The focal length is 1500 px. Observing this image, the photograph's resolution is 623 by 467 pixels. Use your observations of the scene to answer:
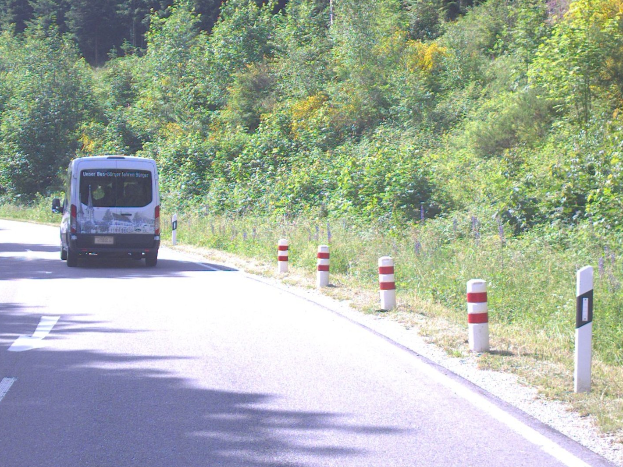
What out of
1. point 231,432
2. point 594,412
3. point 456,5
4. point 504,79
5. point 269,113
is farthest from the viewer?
point 456,5

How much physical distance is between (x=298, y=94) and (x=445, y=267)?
38.7 m

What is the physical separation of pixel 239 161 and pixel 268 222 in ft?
44.6

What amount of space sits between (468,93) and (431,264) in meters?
26.8

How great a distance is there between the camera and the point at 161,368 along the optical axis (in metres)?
13.8

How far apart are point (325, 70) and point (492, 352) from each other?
46.4 meters

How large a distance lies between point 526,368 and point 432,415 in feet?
9.77

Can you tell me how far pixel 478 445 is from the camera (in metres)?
9.55

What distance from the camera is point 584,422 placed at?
10.7 metres

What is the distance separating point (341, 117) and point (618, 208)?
32.7m

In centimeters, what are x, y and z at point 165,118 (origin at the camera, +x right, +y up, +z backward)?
(-749, 591, -7715)

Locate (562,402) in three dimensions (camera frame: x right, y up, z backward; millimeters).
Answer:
(1931, -1291, -11610)

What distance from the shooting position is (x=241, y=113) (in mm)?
67024

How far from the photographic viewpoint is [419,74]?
171 ft

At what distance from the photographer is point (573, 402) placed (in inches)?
451

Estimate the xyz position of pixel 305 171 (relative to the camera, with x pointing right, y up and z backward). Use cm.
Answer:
(-20, 214, -5215)

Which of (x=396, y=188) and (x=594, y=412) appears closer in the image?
(x=594, y=412)

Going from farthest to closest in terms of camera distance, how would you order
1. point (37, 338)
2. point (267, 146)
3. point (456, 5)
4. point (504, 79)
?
point (456, 5) → point (267, 146) → point (504, 79) → point (37, 338)

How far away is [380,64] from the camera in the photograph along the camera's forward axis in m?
52.7

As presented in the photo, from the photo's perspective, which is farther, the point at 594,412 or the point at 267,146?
the point at 267,146

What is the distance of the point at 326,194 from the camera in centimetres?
4742

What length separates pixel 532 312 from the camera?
1928 centimetres

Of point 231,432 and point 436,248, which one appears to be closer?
point 231,432
